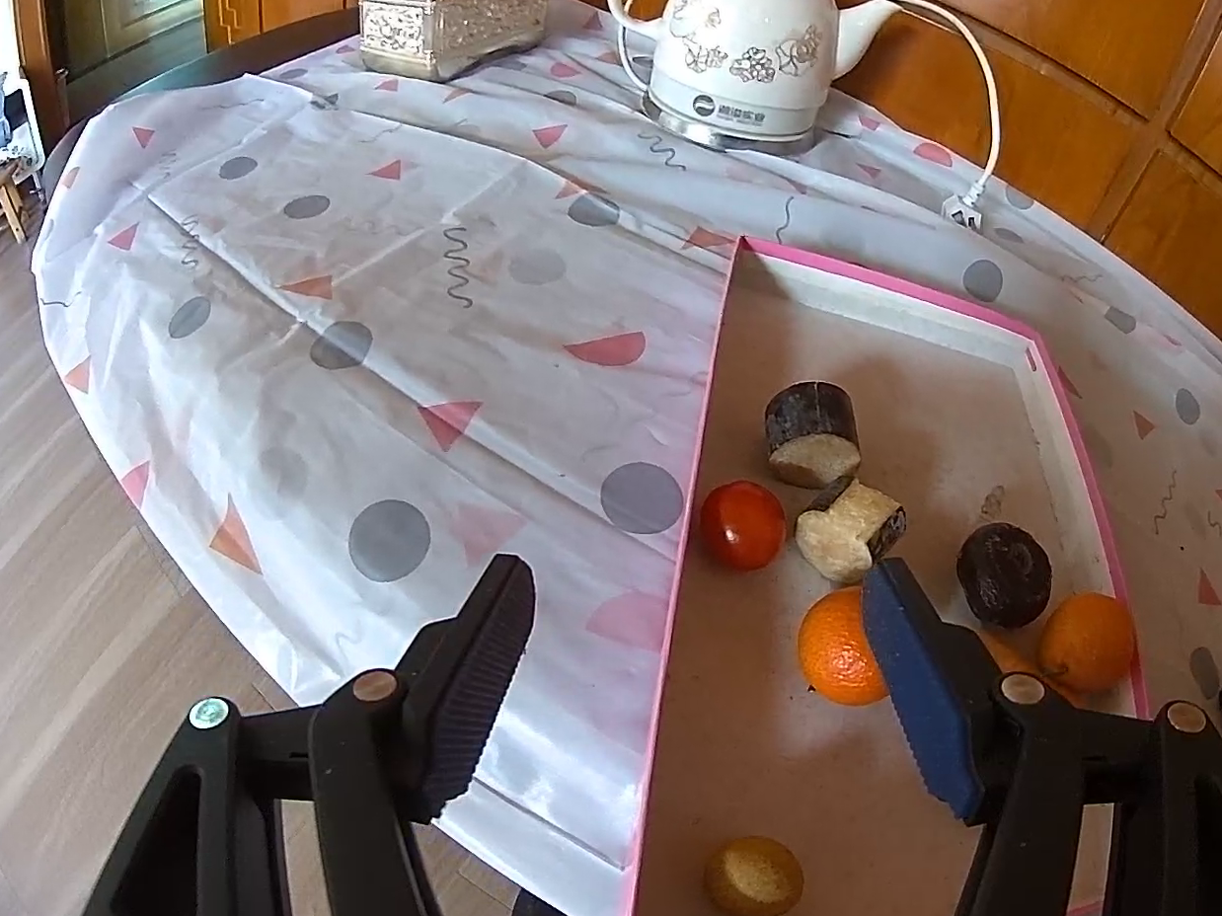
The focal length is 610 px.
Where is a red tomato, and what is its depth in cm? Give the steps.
Position in the image: (741, 523)
Opposite edges: (743, 480), (743, 572)
Span in pixels = 572 - 480 = 92 px
Real span ~ 3.1 cm
Distance = focal length * real span / span in pixels = 610 * 3.1 / 92 = 20.6 cm
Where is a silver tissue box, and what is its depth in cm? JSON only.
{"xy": [450, 13], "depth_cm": 41.3}
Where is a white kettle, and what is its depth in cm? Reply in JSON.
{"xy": [749, 52], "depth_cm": 38.6}
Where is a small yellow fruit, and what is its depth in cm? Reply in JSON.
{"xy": [751, 877], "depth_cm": 12.0}
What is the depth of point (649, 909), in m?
0.124
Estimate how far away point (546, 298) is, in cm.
28.4
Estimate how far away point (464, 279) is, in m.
0.281
